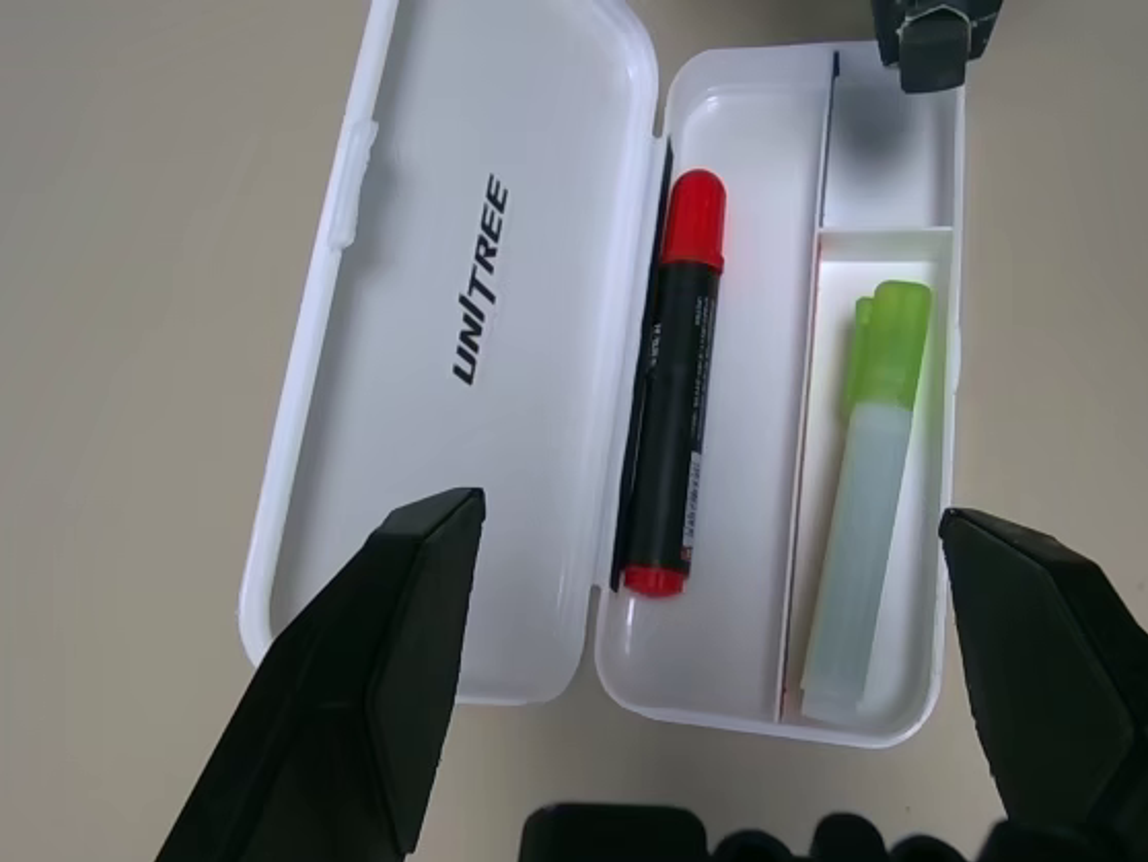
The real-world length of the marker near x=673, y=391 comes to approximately 0.123 m.
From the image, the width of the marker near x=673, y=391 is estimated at 0.017 m.
